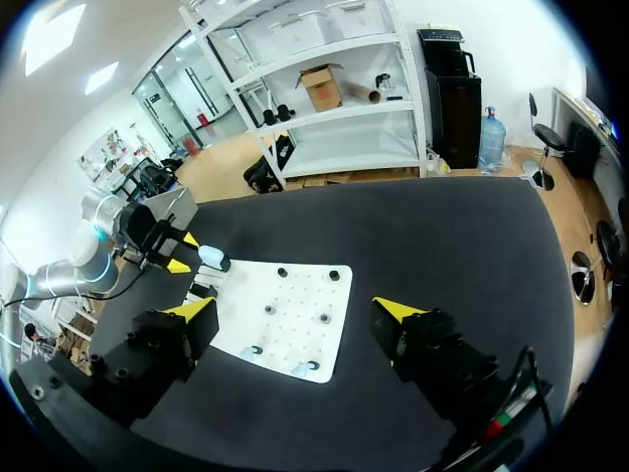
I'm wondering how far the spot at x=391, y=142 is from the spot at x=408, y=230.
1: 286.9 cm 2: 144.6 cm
2
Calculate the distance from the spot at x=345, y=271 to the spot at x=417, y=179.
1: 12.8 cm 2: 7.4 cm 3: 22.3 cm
3
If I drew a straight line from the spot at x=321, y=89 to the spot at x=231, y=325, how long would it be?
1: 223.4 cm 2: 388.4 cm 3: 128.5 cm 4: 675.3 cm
3
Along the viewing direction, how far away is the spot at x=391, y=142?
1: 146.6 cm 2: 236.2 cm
1
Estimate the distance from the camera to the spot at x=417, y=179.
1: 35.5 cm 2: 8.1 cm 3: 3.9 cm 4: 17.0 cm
1
